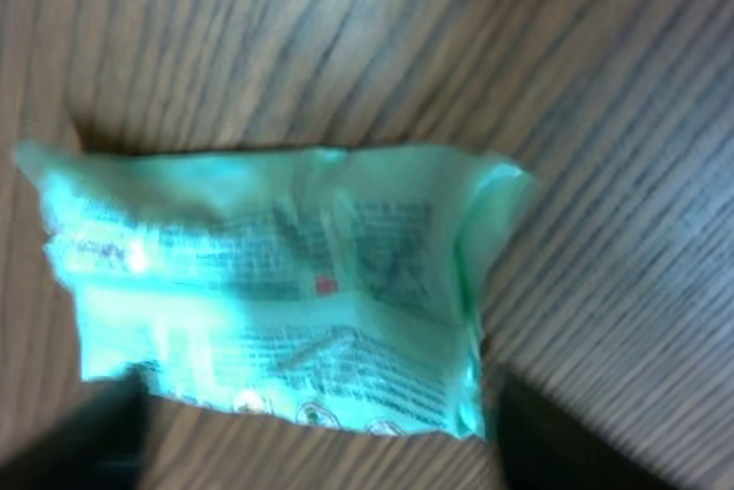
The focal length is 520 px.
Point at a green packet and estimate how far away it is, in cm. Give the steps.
Pixel: (269, 272)
Edge pixels: (264, 411), (275, 151)
Span in pixels = sqrt((275 - 264)^2 + (411 - 151)^2) = 260 px
Physical span: about 7.6 cm
Distance from the camera = focal length * physical span / span in pixels = 520 * 7.6 / 260 = 15.2 cm
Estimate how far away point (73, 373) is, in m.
0.190
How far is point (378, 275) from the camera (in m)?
0.136
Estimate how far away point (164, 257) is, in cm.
14.3
